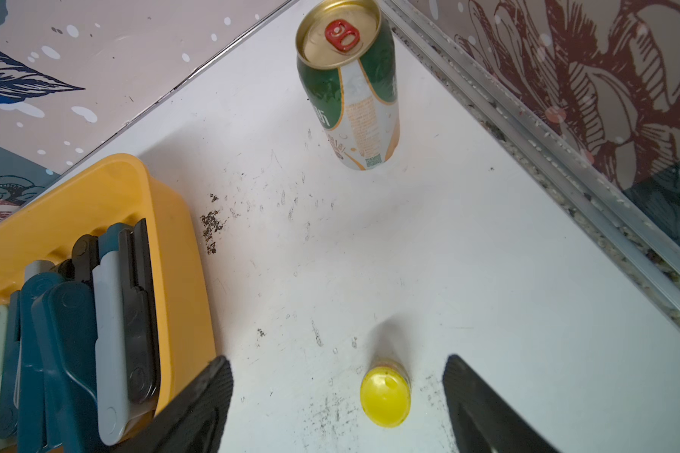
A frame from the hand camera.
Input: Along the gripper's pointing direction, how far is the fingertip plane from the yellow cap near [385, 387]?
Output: 42 millimeters
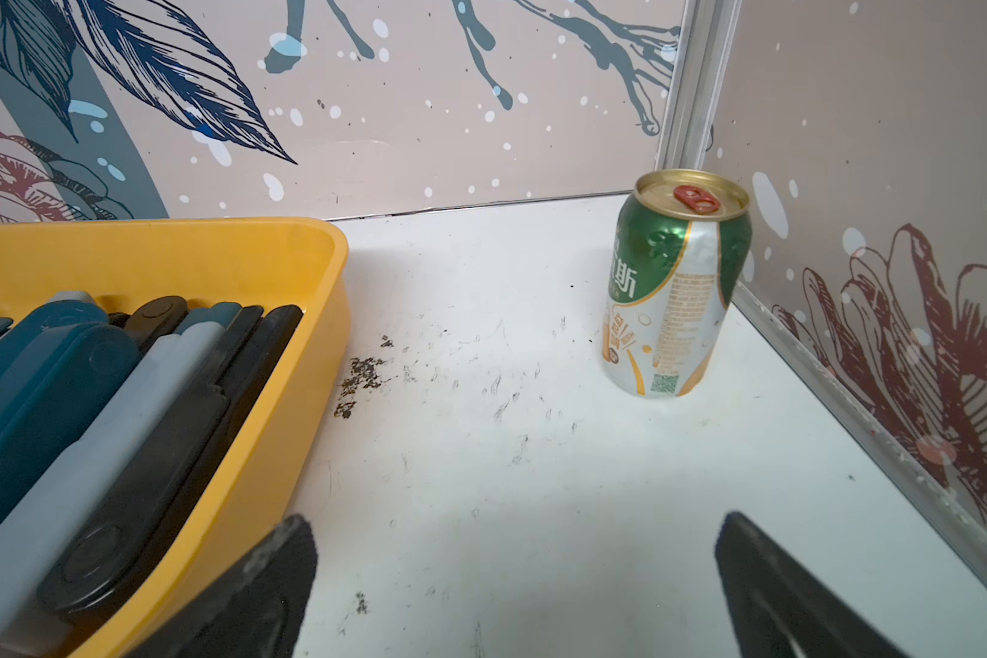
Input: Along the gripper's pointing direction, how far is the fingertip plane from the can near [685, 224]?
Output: 116 millimeters
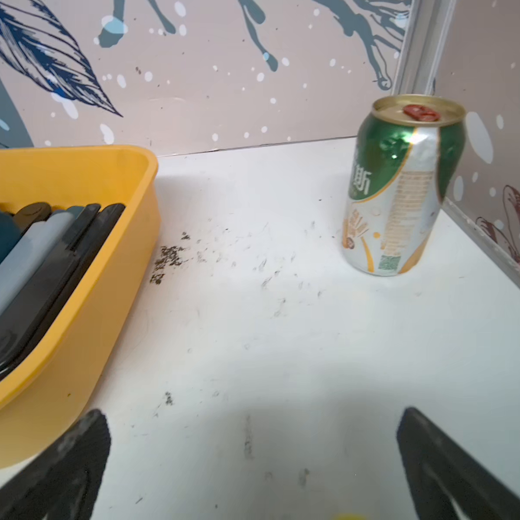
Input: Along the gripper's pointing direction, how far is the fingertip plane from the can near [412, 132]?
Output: 119 millimeters
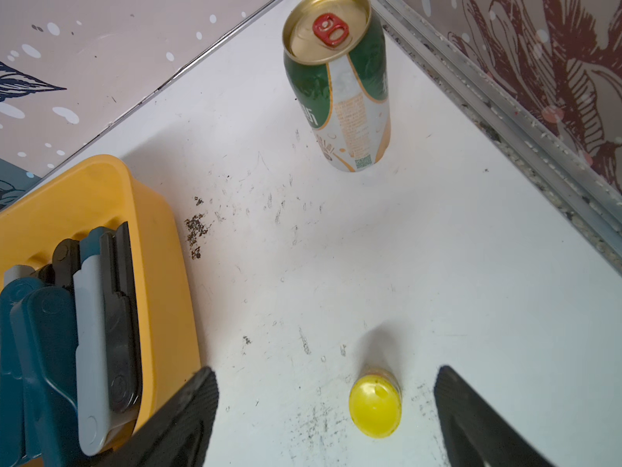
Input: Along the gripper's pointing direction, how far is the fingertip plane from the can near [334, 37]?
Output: 117 millimeters
